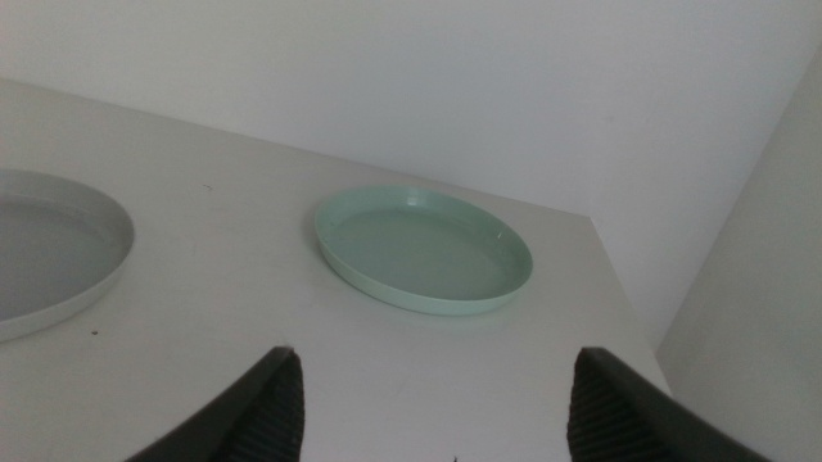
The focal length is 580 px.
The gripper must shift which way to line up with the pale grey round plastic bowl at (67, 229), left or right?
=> Left
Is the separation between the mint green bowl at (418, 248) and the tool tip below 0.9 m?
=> Yes
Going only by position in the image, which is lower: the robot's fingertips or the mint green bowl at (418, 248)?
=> The robot's fingertips
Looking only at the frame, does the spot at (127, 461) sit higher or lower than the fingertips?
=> Lower
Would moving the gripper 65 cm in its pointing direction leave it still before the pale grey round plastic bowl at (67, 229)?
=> No
